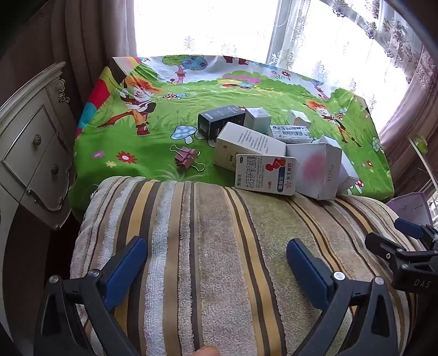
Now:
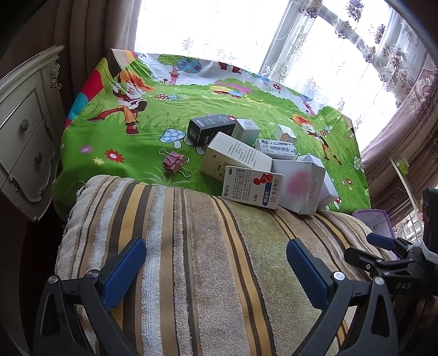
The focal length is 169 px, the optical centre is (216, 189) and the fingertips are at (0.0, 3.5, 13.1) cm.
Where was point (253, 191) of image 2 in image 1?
[266, 178]
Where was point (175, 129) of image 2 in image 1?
[185, 125]
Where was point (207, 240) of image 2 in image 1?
[215, 232]
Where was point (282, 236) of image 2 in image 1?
[299, 224]
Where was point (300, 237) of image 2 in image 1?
[320, 224]
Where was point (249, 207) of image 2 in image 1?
[263, 196]
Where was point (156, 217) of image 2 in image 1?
[163, 211]
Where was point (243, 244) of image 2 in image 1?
[254, 235]
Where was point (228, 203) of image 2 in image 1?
[241, 193]
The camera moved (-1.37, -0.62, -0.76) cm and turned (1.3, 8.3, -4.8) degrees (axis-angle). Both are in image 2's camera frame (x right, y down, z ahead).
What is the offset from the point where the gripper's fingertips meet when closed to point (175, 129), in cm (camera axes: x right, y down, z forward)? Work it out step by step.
Same point in image 1: (185, 125)
Lens distortion: too large to triangulate
Depth by eye: about 31.5 cm
Right of the camera: about -8.1 cm
Down from the camera: about -11.9 cm
Offset = (right, down, depth) - fingertips = (-8.1, -11.9, 31.5) - (0.0, 3.5, 13.1) = (-8.1, -15.4, 18.4) cm
Is that point where the fingertips would close? no
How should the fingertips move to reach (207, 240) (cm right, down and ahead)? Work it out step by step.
Same point in image 1: (215, 232)
Lens distortion: small
Corrected for the turn = (215, 232) rotated by (-1.3, -8.3, 4.8) degrees = (186, 235)
Shift in x = 186 - 207 = -21 px
Pixels from centre = 186 - 216 = -30 px
Depth = (focal length * move right - pixels from centre * move ahead) / shift = (169 * (-1.37) - (-30) * (-0.76)) / (-21) = (-231.53 - 22.8) / (-21) = -254.33 / (-21) = 12.1 cm
Right of the camera: about -0.6 cm
Down from the camera: about 3.8 cm
Offset = (right, down, depth) - fingertips = (-0.6, 3.8, 12.1) - (0.0, 3.5, 13.1) = (-0.6, 0.3, -1.0) cm
Is that point where the fingertips would close? yes
